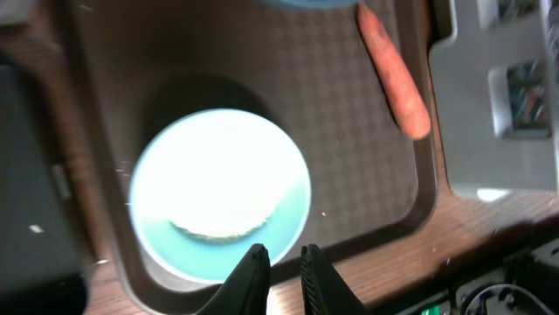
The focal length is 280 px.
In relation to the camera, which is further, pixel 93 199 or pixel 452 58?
pixel 452 58

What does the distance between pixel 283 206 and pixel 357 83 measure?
136 mm

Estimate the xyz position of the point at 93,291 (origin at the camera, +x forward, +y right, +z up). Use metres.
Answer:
(0.214, -0.144, -0.102)

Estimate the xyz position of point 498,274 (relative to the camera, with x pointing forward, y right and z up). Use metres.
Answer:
(0.318, 0.245, -0.132)

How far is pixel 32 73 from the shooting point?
0.193m

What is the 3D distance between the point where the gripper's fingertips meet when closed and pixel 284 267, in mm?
174

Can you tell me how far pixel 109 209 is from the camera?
21.0 centimetres

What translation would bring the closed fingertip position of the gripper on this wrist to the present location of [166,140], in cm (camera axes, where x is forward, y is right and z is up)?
(8.8, -7.3, 4.5)

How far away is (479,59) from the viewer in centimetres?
24.9

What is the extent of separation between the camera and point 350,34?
0.263 metres

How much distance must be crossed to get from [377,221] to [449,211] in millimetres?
96

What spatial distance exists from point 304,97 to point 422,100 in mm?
122

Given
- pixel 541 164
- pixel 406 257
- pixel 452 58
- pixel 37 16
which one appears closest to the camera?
pixel 37 16

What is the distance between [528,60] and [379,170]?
0.145 metres

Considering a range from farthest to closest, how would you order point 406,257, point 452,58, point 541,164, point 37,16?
point 406,257, point 452,58, point 541,164, point 37,16

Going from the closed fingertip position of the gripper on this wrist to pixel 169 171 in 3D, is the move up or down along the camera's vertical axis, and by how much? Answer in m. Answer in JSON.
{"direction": "up", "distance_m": 0.023}

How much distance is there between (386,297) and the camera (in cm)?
29.9

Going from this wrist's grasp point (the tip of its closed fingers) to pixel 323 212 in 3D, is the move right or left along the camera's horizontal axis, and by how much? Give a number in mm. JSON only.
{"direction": "right", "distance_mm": 40}

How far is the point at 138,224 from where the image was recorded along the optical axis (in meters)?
0.176

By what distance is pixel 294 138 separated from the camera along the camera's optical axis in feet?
0.833

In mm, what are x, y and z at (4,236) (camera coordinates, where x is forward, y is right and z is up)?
(194, -191, -54)

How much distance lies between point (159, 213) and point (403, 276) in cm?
25.6

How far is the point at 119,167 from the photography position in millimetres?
213

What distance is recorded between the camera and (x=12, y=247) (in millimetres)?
196

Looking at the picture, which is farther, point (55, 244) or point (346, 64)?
point (346, 64)

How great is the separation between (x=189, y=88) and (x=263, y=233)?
0.430 feet

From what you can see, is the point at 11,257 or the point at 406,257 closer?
the point at 11,257
